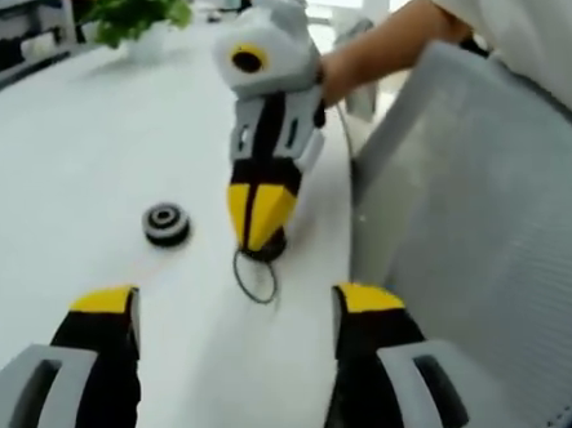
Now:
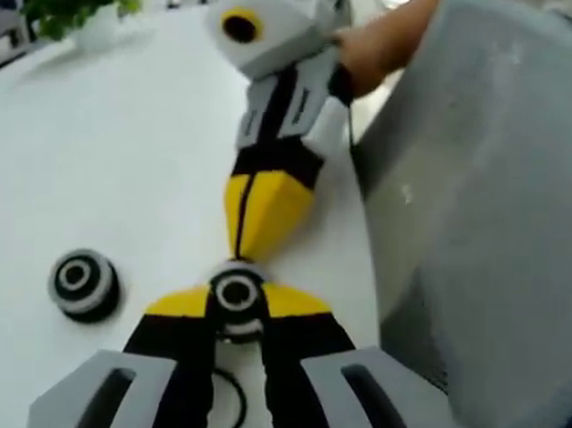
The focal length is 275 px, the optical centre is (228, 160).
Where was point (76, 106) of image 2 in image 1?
[140, 111]
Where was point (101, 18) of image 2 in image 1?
[154, 32]
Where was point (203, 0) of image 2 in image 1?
[239, 15]
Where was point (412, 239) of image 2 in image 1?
[383, 225]
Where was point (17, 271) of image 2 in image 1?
[106, 223]
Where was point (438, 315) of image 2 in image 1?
[394, 274]
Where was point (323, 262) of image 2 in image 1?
[317, 229]
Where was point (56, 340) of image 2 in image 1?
[139, 265]
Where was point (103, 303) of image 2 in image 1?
[180, 238]
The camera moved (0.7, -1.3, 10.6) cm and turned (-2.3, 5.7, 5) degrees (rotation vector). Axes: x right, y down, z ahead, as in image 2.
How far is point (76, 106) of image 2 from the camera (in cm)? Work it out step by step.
In image 1: (140, 111)
Lens distortion: too large to triangulate
Depth ≈ 36.4 cm
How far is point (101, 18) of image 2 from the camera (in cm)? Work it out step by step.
In image 1: (154, 32)
Lens distortion: too large to triangulate
Depth ≈ 62.0 cm
